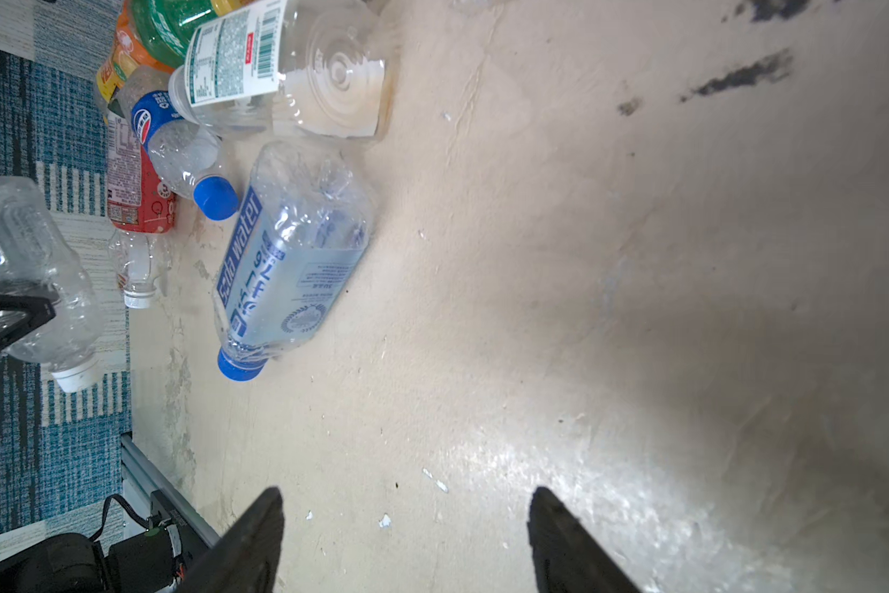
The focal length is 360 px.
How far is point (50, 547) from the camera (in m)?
0.36
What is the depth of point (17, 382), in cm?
55.1
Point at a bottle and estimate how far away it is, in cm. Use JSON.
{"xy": [300, 238], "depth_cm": 16.9}
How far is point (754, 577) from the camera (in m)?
0.11
